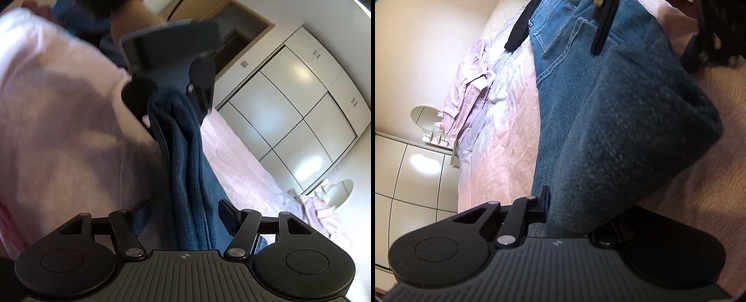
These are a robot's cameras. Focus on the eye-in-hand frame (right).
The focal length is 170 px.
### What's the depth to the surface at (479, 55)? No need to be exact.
That's 92 cm.

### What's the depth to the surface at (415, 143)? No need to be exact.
That's 192 cm.

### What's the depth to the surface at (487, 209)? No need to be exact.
That's 9 cm.

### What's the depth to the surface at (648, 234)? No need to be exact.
That's 6 cm.

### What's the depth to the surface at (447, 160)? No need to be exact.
That's 219 cm.

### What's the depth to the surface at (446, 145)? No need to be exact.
That's 205 cm.

